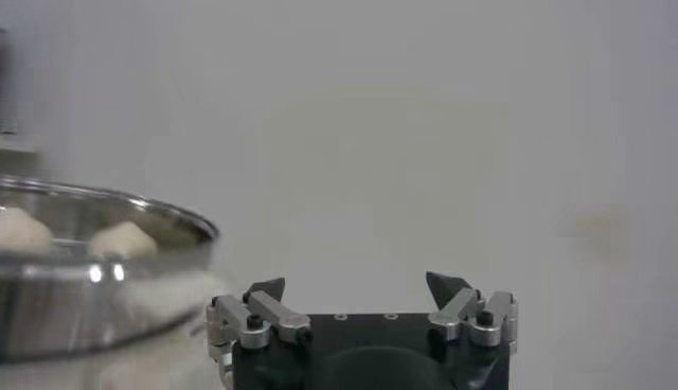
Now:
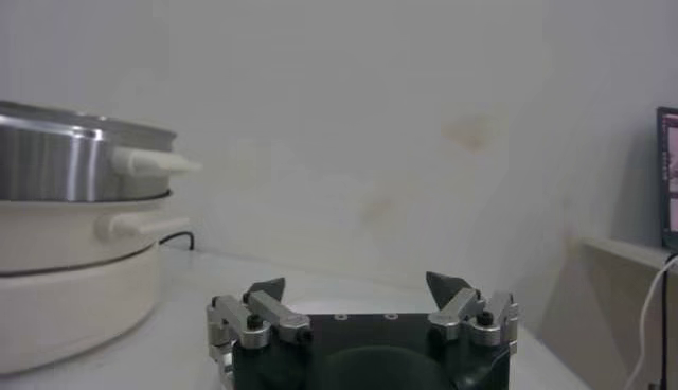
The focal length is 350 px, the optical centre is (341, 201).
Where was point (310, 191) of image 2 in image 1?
[384, 282]
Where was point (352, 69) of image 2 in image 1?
[448, 143]
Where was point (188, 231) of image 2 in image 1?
hidden
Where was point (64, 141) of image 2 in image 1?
[53, 284]
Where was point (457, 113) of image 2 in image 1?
[588, 209]
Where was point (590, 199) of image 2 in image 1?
out of view
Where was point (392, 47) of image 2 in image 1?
[503, 119]
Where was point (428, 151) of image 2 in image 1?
[542, 254]
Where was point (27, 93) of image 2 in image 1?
[129, 148]
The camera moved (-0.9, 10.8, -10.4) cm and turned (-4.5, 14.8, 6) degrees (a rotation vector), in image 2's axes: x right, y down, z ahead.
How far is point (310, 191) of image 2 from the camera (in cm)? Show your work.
In image 1: (384, 282)
Lens distortion: small
Corrected for the turn = (384, 282) rotated by (4.5, -14.8, -6) degrees = (300, 253)
Shift in y = 253 − 191 = 62 px
Pixels from centre = 253 − 201 = 52 px
Depth = (focal length × move down − pixels from centre × move ahead) / shift = (350 × 10.8 − 52 × (-10.4)) / 62 = (3780 − (-540.8)) / 62 = 4320.8 / 62 = 69.7 cm
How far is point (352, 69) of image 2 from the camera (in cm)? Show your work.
In image 1: (448, 143)
Lens distortion: small
Corrected for the turn = (448, 143) rotated by (4.5, -14.8, -6) degrees = (348, 111)
Shift in y = 111 − 69 = 42 px
Pixels from centre = 111 − 201 = -90 px
Depth = (focal length × move down − pixels from centre × move ahead) / shift = (350 × 10.8 − (-90) × (-10.4)) / 42 = (3780 − 936) / 42 = 2844 / 42 = 67.7 cm
